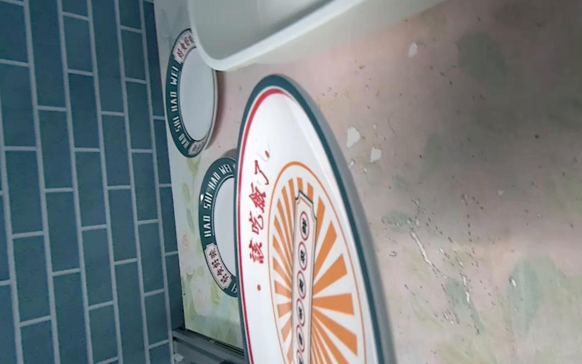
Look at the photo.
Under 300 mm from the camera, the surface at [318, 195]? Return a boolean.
True
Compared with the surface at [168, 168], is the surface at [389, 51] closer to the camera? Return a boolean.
True
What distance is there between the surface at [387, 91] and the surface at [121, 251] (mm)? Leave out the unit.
610
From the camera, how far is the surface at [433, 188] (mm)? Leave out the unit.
291
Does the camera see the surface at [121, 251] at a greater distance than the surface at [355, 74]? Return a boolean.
True
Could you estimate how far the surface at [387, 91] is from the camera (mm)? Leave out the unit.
327
